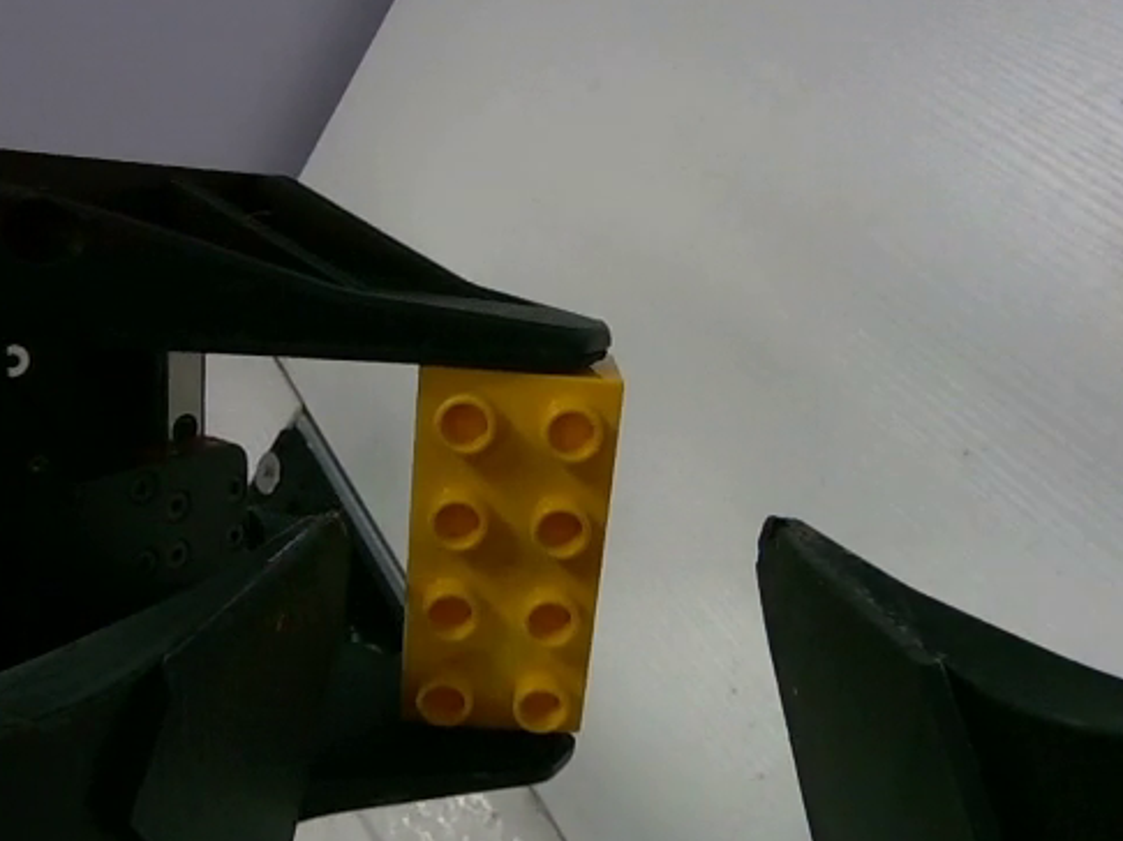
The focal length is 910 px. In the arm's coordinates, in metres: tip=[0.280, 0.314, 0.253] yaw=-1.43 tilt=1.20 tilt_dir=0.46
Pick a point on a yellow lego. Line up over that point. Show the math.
Yellow lego: at (514, 447)
Spot straight below the gripper: (549, 534)
Error right in the picture ≈ 0.003 m
Error up in the picture ≈ 0.012 m
Picture right, in the arm's axes = (cos(yaw), sin(yaw)) = (cos(-1.43), sin(-1.43)) = (0.140, -0.990)
Picture up, in the arm's axes = (-sin(yaw), cos(yaw)) = (0.990, 0.140)
Move = error right * picture right + error up * picture up = 0.003 * (0.140, -0.990) + 0.012 * (0.990, 0.140) = (0.012, -0.001) m
Target = tip + move = (0.280, 0.314) + (0.012, -0.001) = (0.292, 0.313) m
Length of the move = sqrt(0.012^2 + (-0.001)^2) = 0.012 m
Already lined up (within 0.02 m)? 0.012 < 0.02, so yes
